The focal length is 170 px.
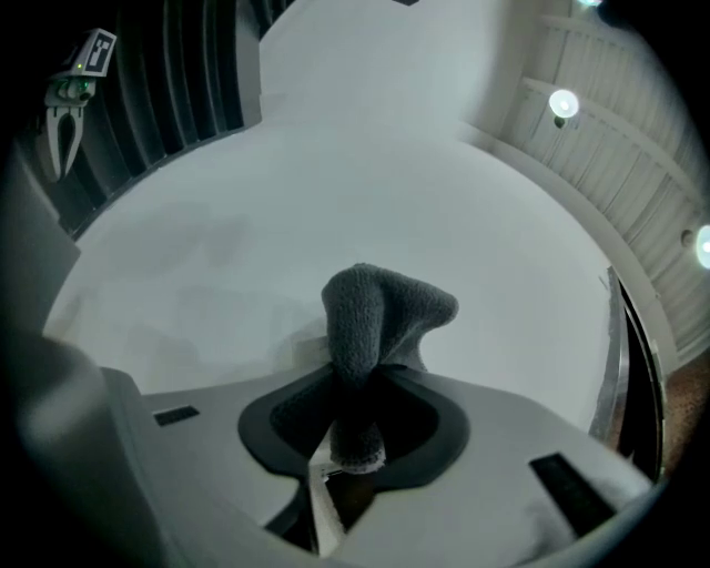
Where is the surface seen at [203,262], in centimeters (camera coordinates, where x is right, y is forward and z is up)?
(-20.2, 17.7, 2.1)

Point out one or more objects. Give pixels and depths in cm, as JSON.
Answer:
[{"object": "cloth", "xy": [371, 317], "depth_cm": 10.0}]

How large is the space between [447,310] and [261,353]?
15.7 centimetres

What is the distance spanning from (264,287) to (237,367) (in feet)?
0.275

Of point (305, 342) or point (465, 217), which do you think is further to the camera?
point (465, 217)

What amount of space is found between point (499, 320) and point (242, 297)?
0.303 meters

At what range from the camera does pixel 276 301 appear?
0.524 feet

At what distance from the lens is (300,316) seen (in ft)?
0.503

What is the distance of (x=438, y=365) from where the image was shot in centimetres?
13.6

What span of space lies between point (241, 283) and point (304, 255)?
80mm

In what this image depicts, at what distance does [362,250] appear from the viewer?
0.212 metres

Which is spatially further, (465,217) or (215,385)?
(465,217)

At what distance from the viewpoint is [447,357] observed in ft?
0.460

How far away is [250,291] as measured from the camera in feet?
0.533

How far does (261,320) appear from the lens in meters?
0.147

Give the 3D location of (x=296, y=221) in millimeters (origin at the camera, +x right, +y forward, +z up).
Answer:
(-88, 236, 86)

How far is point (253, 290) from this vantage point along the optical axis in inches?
6.45

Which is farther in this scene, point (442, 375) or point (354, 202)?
point (354, 202)
